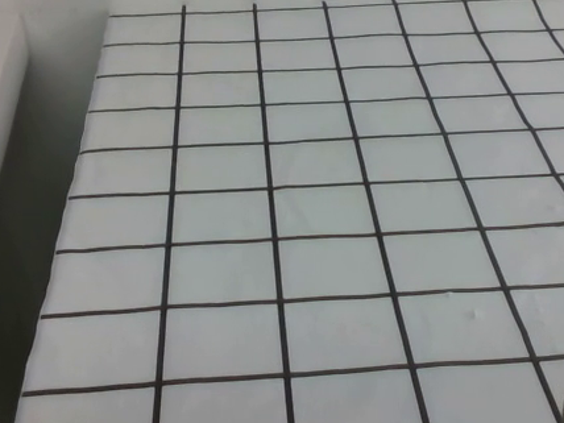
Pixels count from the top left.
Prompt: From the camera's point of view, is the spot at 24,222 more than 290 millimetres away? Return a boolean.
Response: true

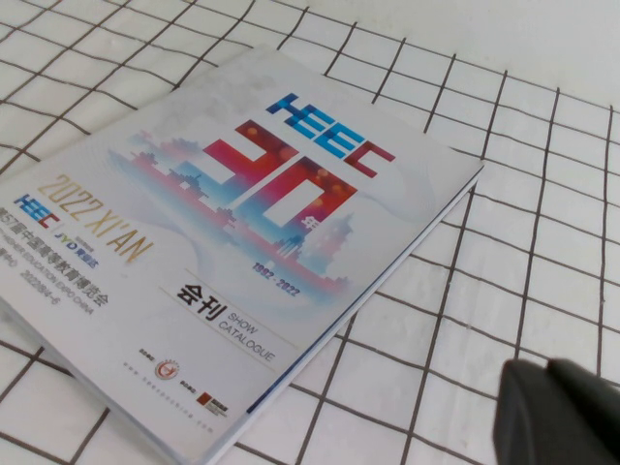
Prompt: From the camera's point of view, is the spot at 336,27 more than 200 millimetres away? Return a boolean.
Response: true

